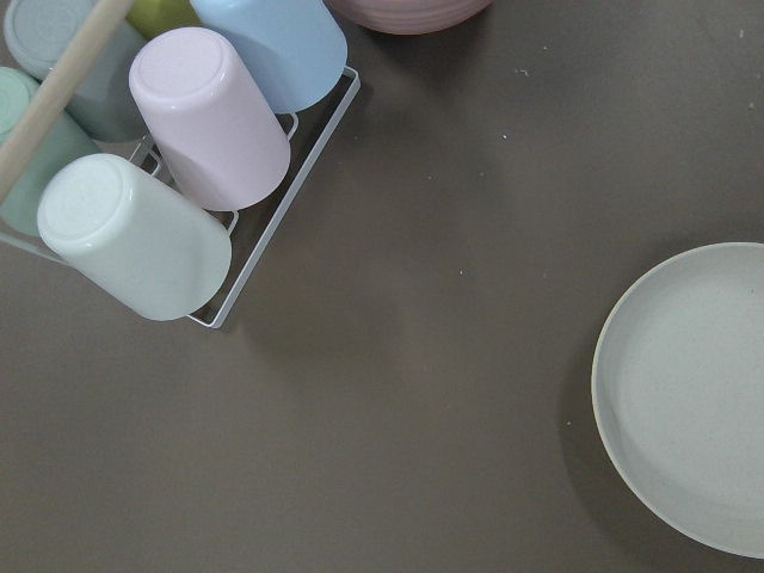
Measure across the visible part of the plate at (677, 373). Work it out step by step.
Physical size ~ 17.6 cm
Edge pixels: (678, 254), (678, 529)
Apparent size = 529 - 254 = 275 px
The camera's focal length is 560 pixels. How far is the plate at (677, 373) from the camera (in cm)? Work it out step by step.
Distance from the camera = focal length * physical size / apparent size = 560 * 17.6 / 275 = 35.8 cm
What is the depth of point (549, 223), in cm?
41.1
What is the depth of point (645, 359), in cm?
38.4
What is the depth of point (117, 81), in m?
0.325
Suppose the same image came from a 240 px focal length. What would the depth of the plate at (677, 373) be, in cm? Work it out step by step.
Distance from the camera = focal length * physical size / apparent size = 240 * 17.6 / 275 = 15.4 cm
